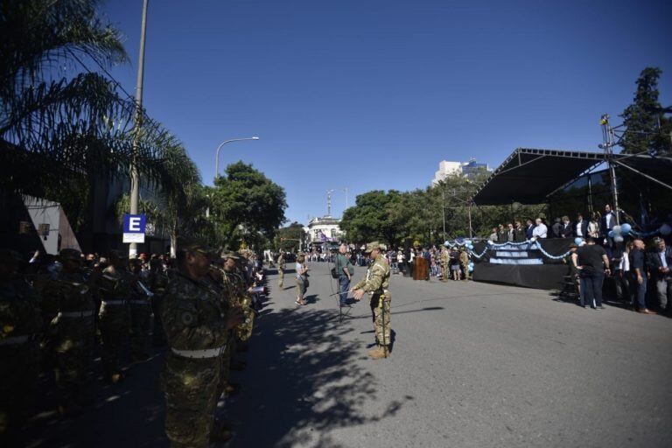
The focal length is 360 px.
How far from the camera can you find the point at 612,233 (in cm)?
1047

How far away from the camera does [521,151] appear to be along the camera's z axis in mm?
14633

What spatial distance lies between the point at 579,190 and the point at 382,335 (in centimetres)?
1624

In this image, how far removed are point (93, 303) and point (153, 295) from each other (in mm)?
2366

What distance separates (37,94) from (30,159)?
3.00ft

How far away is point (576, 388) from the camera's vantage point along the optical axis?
414 cm

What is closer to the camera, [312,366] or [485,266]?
[312,366]

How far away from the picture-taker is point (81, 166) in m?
5.46

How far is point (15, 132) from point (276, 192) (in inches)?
1055

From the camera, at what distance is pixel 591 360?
5051 millimetres

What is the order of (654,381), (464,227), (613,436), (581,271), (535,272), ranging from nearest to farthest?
1. (613,436)
2. (654,381)
3. (581,271)
4. (535,272)
5. (464,227)

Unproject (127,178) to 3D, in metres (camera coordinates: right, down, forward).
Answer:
(-3.76, -0.81, 6.40)

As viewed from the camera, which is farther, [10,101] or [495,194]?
[495,194]

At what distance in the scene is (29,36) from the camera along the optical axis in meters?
4.86

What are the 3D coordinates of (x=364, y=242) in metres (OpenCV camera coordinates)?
(4.53, 3.00, 56.56)

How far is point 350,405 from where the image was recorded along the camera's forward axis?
13.1 feet

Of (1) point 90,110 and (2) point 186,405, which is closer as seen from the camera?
(2) point 186,405

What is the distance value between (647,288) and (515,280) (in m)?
5.35

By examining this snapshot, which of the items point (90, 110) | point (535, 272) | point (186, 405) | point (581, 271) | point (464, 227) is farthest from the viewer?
point (464, 227)

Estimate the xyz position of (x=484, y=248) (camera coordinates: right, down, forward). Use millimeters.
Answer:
(7095, 1151, 16984)

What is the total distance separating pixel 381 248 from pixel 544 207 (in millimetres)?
30821

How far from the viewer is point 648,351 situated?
5.42 meters

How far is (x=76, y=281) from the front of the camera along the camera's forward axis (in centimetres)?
433
